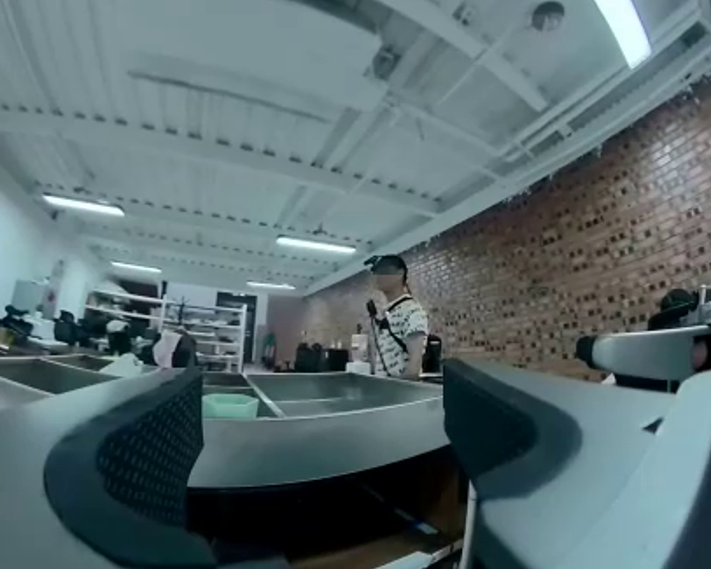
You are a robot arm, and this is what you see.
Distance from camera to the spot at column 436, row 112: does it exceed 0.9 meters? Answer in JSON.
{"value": true}
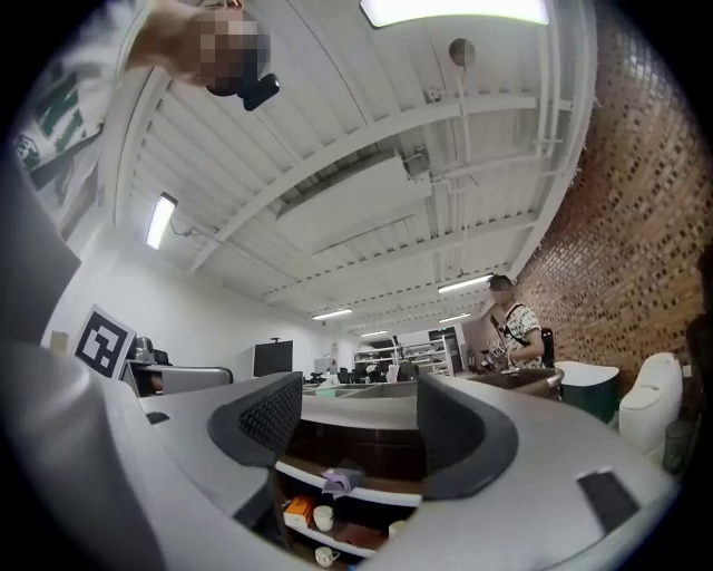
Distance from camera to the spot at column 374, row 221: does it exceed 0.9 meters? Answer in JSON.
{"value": true}
